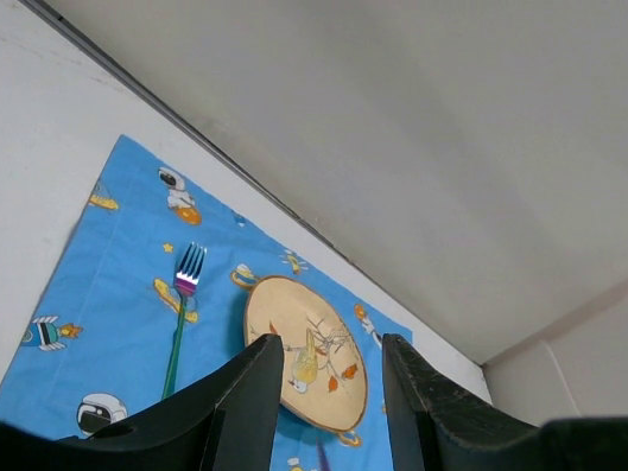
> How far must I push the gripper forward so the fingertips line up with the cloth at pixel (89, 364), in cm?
The along-axis distance from the fingertips to the cloth at pixel (89, 364) works out to 9.3 centimetres.
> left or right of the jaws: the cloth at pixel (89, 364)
To reach the cloth at pixel (89, 364), the hand has to go left.
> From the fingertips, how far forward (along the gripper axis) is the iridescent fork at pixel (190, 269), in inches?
The fingertips would draw even with the iridescent fork at pixel (190, 269) after a forward move of 9.4 inches.
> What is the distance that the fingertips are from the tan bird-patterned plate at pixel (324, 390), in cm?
Straight-line range from the fingertips to the tan bird-patterned plate at pixel (324, 390): 40.8 centimetres.
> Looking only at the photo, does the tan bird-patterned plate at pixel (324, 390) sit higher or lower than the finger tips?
In the photo, the tan bird-patterned plate at pixel (324, 390) appears lower than the finger tips.
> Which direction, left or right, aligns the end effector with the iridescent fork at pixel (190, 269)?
Horizontally, the iridescent fork at pixel (190, 269) is offset from the gripper to the left.
